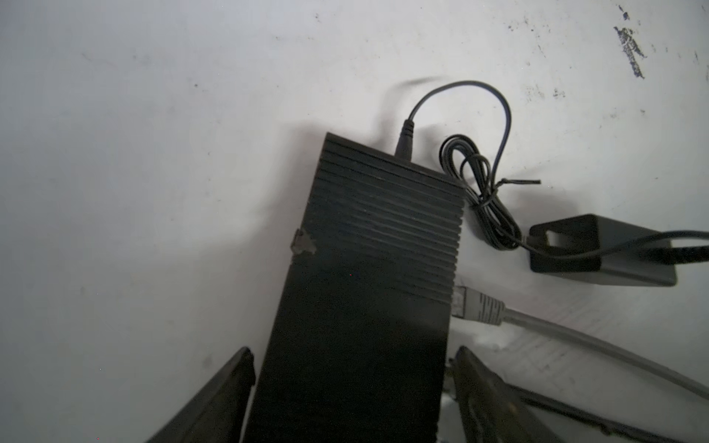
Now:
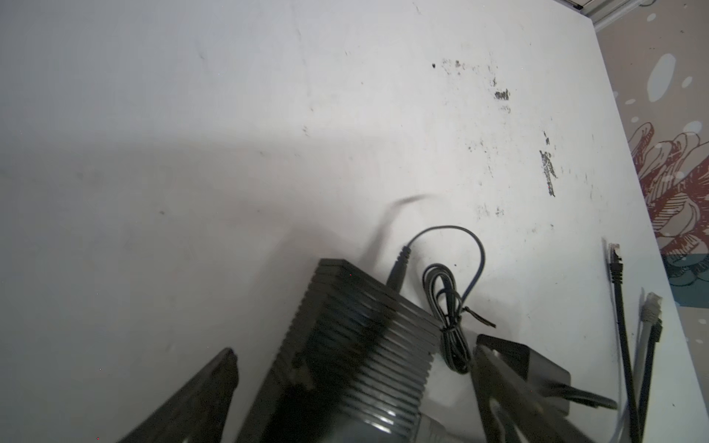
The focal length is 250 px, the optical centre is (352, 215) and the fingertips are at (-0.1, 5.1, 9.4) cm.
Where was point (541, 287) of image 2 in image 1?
[630, 180]
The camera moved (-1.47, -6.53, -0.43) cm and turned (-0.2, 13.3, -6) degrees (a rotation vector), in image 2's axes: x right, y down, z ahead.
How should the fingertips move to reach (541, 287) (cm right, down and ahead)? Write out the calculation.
In image 1: (630, 180)
Lens distortion: small, but non-square pixels can throw off triangulation
Depth ≈ 22.3 cm
Right of the camera ≈ 16.9 cm
Down from the camera ≈ 6.0 cm
Offset = (right, down, depth) − fingertips = (16.9, 6.0, 22.3) − (-0.1, 5.1, 9.4) = (17.0, 0.9, 12.9) cm
Between the fingers? no
